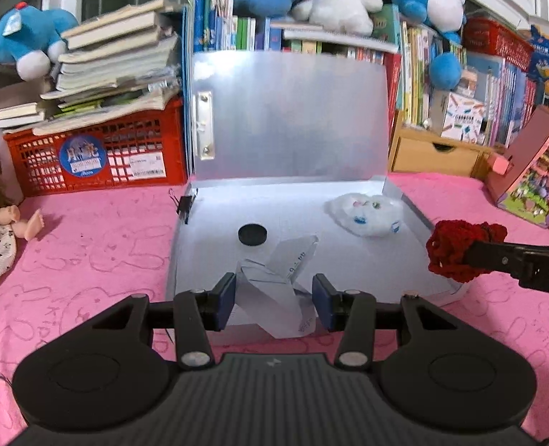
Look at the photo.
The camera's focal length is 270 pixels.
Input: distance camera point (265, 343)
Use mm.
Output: 203 mm
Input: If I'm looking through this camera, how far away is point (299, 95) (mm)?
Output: 366 mm
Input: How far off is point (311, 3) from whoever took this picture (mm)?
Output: 373 mm
